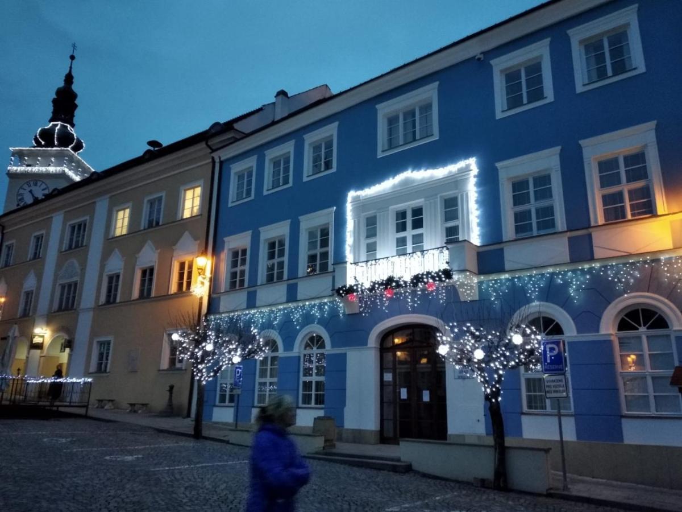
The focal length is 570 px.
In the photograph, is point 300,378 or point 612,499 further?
point 300,378

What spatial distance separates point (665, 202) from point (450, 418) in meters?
7.13

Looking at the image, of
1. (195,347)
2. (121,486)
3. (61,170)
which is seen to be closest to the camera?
(121,486)

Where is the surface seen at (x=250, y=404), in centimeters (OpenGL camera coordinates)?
(-311, -509, -1964)

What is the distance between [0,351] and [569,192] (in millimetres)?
32755

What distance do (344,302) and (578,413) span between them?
734cm

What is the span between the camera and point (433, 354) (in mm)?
15992

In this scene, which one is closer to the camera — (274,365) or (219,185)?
(274,365)

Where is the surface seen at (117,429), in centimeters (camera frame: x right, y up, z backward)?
(-722, -559, -1852)

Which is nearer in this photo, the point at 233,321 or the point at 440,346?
the point at 440,346

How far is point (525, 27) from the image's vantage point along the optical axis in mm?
15422

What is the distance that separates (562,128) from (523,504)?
9.00 metres

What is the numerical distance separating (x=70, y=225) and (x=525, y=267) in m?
26.2

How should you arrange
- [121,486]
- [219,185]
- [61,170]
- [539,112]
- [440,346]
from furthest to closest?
1. [61,170]
2. [219,185]
3. [539,112]
4. [440,346]
5. [121,486]

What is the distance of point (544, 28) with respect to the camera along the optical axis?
49.8 feet

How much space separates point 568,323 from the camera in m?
13.1

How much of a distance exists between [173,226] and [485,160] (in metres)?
14.9

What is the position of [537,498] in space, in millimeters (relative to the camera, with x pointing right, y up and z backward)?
(3504, -4314, -10203)

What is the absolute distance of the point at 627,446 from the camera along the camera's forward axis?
38.8 ft

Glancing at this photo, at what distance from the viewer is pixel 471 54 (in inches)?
651

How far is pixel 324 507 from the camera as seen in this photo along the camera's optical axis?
28.9 ft

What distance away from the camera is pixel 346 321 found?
1753cm

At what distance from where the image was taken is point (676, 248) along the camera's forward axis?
38.9 ft
